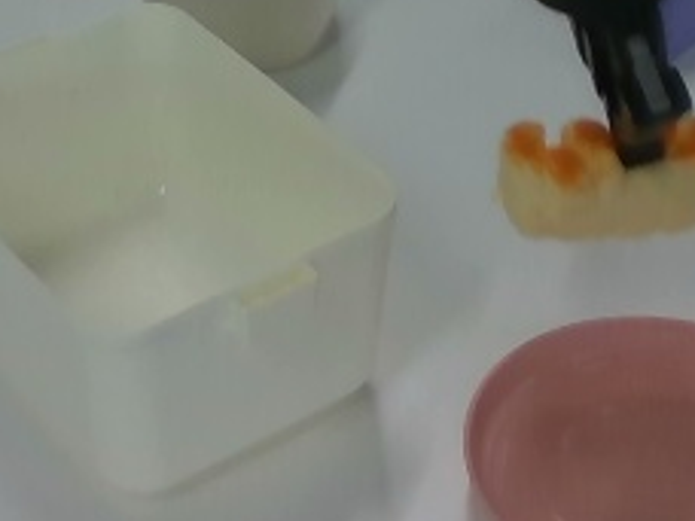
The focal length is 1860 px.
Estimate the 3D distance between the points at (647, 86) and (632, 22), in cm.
3.1
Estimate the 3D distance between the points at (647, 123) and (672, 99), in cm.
1.5
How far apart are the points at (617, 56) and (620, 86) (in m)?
0.046
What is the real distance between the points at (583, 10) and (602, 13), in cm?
0.8
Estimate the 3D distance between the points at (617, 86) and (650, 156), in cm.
5.8
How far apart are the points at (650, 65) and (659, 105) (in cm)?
1.8
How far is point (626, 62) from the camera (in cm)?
82.9
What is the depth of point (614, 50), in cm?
83.1
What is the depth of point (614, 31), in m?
0.826
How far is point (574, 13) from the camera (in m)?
0.822
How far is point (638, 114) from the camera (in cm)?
82.6
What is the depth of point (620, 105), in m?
0.882
